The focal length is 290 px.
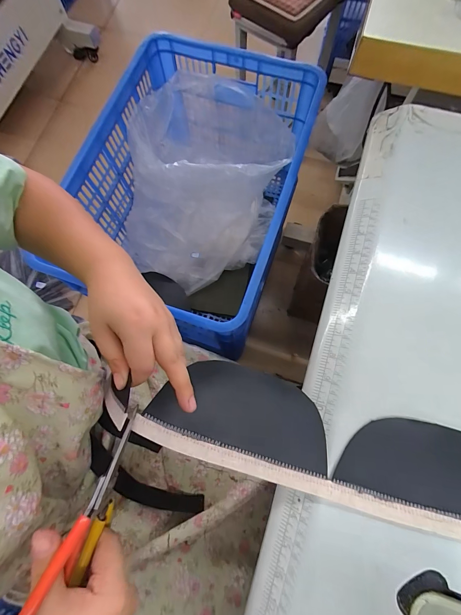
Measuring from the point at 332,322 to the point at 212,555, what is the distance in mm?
372

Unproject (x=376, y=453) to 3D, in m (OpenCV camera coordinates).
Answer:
(0.138, 0.138, 0.274)

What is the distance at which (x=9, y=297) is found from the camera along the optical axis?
0.814 feet

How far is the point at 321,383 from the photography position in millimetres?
307

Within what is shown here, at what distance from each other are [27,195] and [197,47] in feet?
1.834

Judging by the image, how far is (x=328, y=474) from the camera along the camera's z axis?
26.8 cm

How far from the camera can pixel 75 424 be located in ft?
0.859

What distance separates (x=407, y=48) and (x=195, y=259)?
559 mm

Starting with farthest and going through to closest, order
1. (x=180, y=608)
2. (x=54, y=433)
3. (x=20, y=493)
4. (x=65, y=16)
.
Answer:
(x=65, y=16) > (x=180, y=608) > (x=54, y=433) > (x=20, y=493)

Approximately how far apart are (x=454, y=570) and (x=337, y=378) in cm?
18.1

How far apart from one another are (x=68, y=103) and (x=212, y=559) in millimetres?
1929

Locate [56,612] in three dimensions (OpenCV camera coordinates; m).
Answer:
(-0.121, 0.212, 0.202)

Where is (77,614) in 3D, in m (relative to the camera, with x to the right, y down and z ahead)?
(-0.108, 0.216, 0.205)

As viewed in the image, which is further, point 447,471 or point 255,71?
point 255,71

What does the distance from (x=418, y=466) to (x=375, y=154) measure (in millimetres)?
367

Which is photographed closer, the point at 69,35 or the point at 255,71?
the point at 255,71

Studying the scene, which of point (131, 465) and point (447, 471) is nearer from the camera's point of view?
point (447, 471)

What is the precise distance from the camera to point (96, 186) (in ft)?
2.014

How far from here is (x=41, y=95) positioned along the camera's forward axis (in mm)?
1466

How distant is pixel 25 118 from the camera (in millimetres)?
1535

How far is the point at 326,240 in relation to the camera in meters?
0.852

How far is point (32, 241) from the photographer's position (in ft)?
1.088

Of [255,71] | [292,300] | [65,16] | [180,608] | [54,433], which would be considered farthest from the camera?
[65,16]
